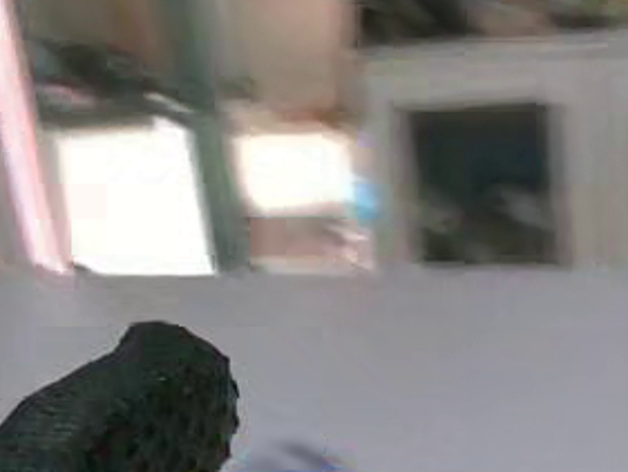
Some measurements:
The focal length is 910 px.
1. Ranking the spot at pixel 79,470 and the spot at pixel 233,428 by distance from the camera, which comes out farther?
The spot at pixel 233,428.
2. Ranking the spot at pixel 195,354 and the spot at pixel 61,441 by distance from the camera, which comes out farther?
The spot at pixel 195,354.
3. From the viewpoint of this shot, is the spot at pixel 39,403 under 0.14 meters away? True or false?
True.
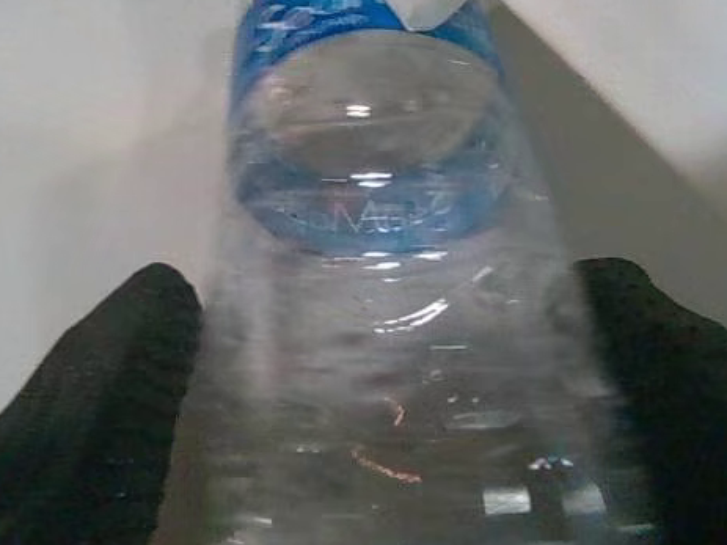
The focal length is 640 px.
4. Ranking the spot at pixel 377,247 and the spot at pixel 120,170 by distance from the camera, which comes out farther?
The spot at pixel 120,170.
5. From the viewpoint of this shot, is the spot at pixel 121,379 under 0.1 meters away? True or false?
True.
